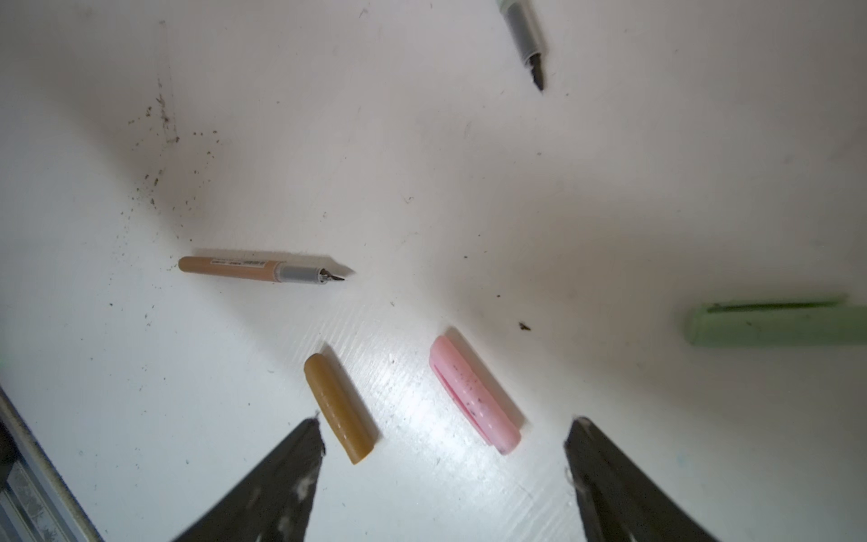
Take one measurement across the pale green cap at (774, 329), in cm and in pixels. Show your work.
Physical span ≈ 1.7 cm
Edges: (774, 302), (775, 346)
Apparent span = √((775 - 774)² + (346 - 302)²) = 44 px
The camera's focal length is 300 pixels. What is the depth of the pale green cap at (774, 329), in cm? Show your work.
Depth = focal length × physical span / apparent span = 300 × 1.7 / 44 = 11.6 cm
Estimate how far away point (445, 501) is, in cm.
15.8
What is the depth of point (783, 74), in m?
0.13
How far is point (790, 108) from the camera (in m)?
0.13
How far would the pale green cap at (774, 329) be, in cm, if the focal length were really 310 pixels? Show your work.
Depth = focal length × physical span / apparent span = 310 × 1.7 / 44 = 12.0 cm
